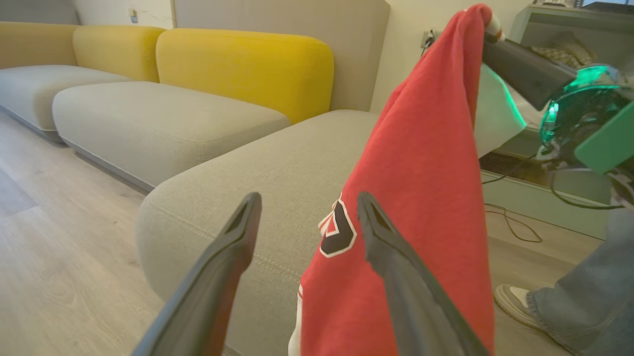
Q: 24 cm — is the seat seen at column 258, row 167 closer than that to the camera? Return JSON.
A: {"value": false}
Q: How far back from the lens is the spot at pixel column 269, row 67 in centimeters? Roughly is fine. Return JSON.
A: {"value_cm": 117}
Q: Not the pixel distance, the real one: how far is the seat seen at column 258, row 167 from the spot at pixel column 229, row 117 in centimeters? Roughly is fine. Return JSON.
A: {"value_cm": 46}
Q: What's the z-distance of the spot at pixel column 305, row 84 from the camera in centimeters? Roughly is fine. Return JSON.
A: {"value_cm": 114}
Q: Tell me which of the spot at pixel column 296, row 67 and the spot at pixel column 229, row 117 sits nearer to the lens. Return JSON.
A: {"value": "spot at pixel column 229, row 117"}
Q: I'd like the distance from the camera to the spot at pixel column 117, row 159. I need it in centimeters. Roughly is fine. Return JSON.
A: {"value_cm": 97}
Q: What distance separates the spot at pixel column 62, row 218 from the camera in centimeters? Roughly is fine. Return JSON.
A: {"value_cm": 84}
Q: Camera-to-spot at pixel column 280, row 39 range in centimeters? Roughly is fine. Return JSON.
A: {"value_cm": 114}
